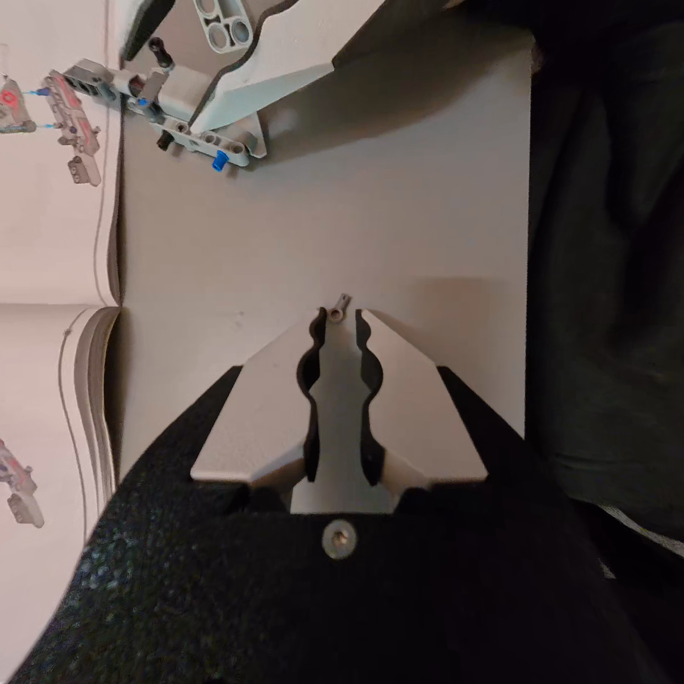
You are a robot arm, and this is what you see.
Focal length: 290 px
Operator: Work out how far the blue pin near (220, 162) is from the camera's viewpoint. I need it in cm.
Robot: About 14.5 cm.
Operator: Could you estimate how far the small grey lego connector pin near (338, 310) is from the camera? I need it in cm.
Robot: About 15.3 cm.
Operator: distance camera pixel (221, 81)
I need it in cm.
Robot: About 10.7 cm.
